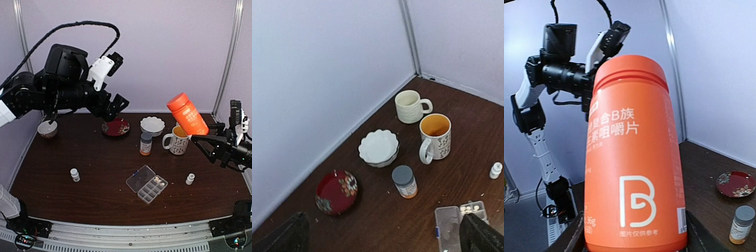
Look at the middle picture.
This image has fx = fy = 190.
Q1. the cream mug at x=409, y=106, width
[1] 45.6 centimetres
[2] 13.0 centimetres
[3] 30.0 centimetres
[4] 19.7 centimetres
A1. [2] 13.0 centimetres

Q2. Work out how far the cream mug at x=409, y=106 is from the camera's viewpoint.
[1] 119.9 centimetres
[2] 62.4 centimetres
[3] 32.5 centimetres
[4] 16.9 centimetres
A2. [2] 62.4 centimetres

